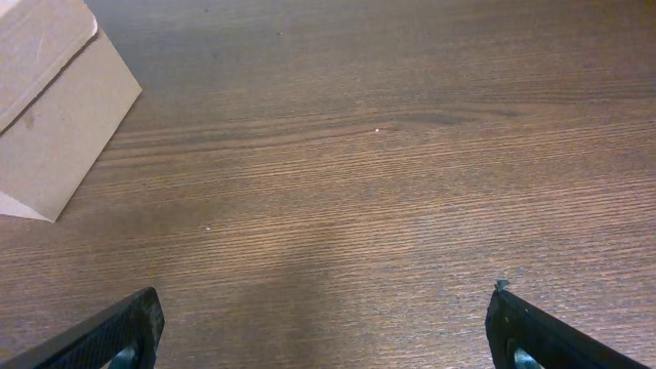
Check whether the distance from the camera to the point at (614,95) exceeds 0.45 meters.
no
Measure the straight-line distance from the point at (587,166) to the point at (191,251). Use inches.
approx. 10.8 inches
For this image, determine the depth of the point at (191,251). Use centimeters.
approx. 21.0 centimeters
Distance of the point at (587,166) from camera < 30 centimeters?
yes
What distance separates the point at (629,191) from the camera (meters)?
approx. 0.217 meters
